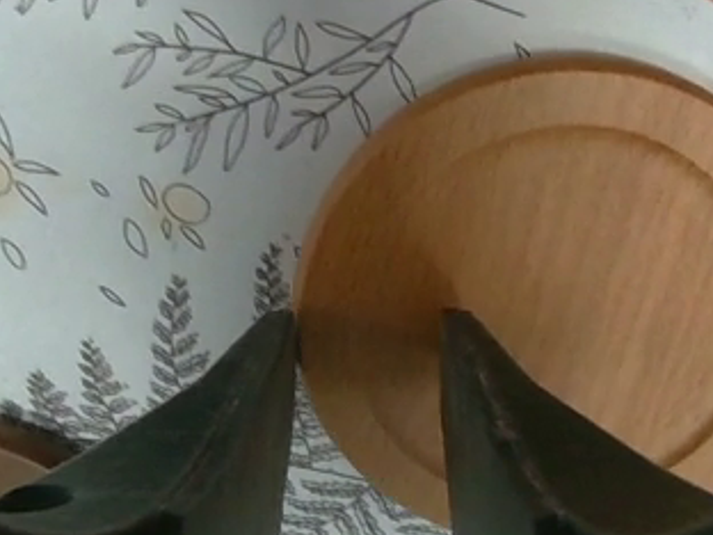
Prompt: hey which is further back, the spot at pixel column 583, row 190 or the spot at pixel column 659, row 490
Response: the spot at pixel column 583, row 190

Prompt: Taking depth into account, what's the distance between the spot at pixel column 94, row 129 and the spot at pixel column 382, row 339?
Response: approximately 5.9 centimetres

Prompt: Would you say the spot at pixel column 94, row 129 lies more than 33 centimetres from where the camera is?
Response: no

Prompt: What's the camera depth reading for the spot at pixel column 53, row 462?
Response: approximately 16.6 centimetres

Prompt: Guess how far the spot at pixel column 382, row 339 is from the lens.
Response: approximately 15.4 centimetres

